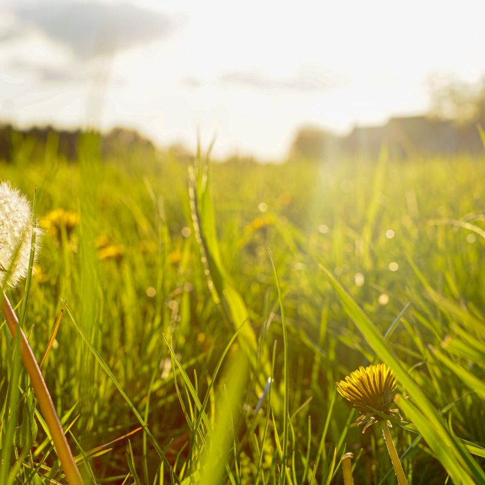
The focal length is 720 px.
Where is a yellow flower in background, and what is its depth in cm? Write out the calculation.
Location: (370, 391)
Endpoints: (360, 367), (381, 419)
Size in the image = √((381 − 360)² + (419 − 367)²) = 56 px
True size ≈ 2.3 cm
Distance = focal length × true size / size in the image = 720 × 2.3 / 56 = 29.6 cm
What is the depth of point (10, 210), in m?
0.31
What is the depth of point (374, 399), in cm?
29.5
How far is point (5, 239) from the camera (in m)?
0.30
